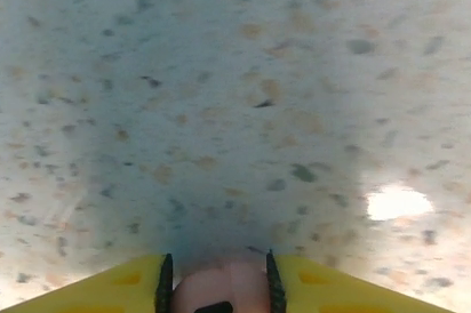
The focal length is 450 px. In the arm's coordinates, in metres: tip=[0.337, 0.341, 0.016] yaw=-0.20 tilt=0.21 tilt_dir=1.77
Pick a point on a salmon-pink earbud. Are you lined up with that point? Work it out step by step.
Salmon-pink earbud: at (217, 305)
Spot straight below the gripper: (219, 279)
Error right in the picture ≈ 0.001 m
Error up in the picture ≈ 0.001 m
Picture right, in the arm's axes = (cos(yaw), sin(yaw)) = (cos(-0.20), sin(-0.20)) = (0.980, -0.199)
Picture up, in the arm's axes = (-sin(yaw), cos(yaw)) = (0.199, 0.980)
Move = error right × picture right + error up × picture up = 0.001 × (0.980, -0.199) + 0.001 × (0.199, 0.980) = (0.001, 0.001) m
Target = tip + move = (0.337, 0.341) + (0.001, 0.001) = (0.338, 0.342) m
Distance to move = √(0.001² + 0.001²) = 0.001 m
Lined up (within 0.02 m)? 0.001 < 0.02, so yes
